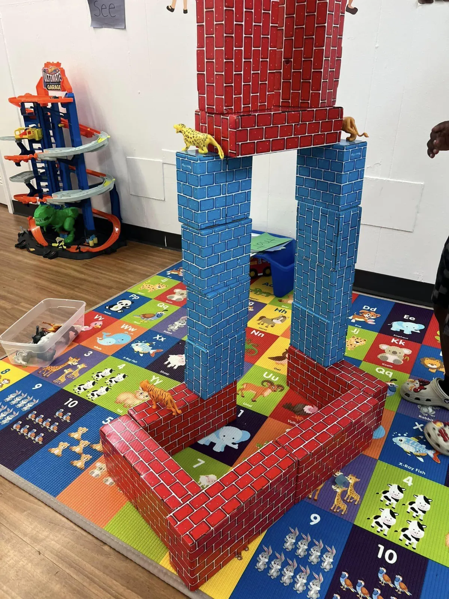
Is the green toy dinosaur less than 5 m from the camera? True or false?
true
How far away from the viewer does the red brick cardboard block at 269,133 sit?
Approximately 1.41 m.
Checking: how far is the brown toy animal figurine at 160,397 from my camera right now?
Looks like 1.60 m.
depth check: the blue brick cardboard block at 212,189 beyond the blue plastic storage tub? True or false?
false
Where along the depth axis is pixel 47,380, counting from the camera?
2.03 m.
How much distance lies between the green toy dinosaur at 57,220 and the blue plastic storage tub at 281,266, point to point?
About 1.29 m, straight-line.
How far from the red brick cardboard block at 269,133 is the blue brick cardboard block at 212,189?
They're about 0.18 m apart.
